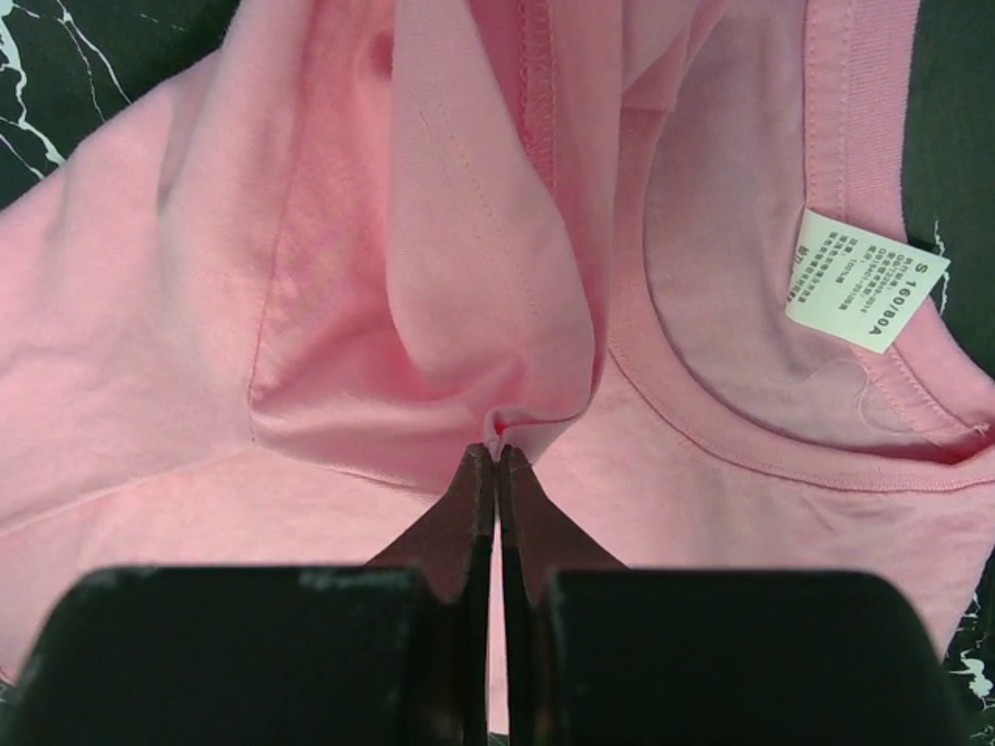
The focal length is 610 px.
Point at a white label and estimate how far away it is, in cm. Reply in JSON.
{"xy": [862, 283], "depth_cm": 16.6}
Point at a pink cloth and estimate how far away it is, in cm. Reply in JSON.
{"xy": [585, 139], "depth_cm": 14.7}
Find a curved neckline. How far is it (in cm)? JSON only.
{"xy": [851, 162], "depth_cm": 15.1}
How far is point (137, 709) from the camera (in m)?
0.030
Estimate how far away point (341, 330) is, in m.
0.194
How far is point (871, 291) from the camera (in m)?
0.167
